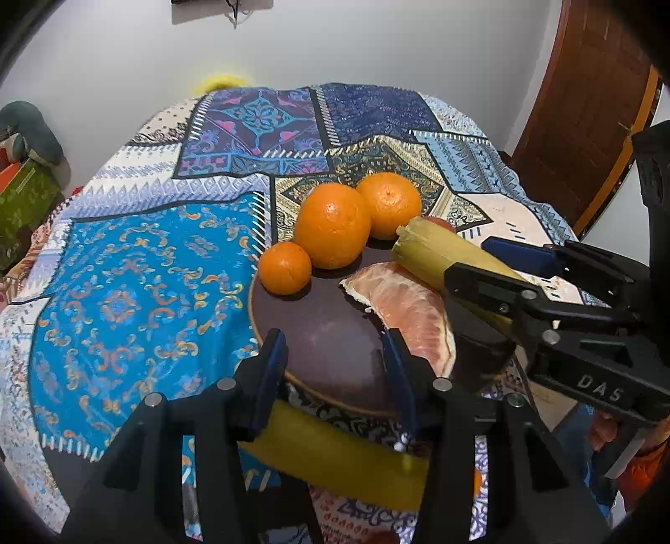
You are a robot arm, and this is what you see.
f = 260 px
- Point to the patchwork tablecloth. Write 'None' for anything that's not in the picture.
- (138, 272)
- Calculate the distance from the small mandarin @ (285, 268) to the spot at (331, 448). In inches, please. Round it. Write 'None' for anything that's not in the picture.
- 4 in
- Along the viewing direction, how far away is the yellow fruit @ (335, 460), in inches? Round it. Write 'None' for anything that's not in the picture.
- 4 in
